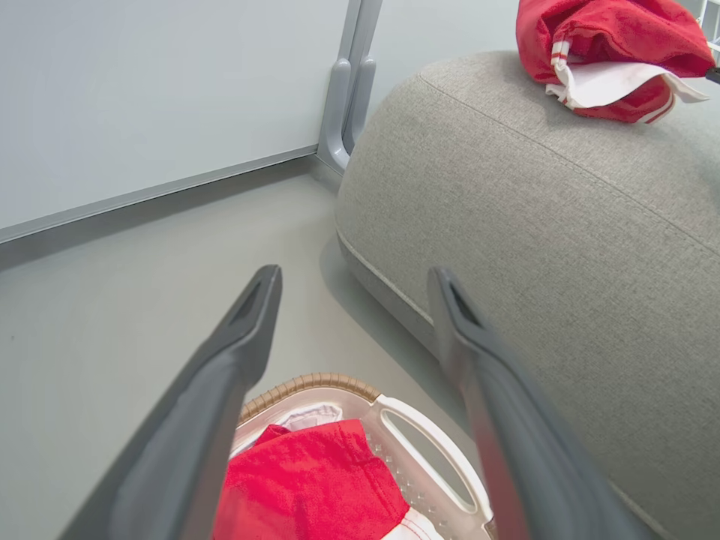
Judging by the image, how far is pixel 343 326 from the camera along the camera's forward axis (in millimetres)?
520

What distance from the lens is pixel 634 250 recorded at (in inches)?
10.92

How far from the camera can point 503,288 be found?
1.115 feet

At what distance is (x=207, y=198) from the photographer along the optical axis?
2.047 feet

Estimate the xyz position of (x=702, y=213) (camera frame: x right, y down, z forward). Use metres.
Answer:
(0.257, -0.042, 0.271)

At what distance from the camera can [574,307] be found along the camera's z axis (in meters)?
0.306

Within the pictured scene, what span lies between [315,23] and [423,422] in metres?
0.552

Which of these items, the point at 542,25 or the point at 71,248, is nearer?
the point at 542,25

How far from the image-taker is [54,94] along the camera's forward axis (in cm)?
34.6

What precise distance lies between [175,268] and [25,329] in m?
0.182

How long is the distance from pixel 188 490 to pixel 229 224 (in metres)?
0.581

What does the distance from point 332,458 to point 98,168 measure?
434 mm

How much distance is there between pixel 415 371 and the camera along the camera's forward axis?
0.501 meters

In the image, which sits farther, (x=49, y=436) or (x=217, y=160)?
(x=217, y=160)

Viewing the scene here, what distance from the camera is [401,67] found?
2.392ft

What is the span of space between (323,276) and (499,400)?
508 mm

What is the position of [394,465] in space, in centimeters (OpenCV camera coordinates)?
(2.9, 16.2, 30.7)

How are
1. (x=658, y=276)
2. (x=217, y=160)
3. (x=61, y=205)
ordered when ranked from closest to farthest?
(x=658, y=276) → (x=61, y=205) → (x=217, y=160)

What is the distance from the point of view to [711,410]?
0.269m

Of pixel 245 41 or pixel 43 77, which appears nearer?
pixel 43 77

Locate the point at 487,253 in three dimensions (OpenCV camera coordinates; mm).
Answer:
(117, -15, 338)

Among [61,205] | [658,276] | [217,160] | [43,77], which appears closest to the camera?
[658,276]

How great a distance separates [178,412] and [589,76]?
0.382 metres
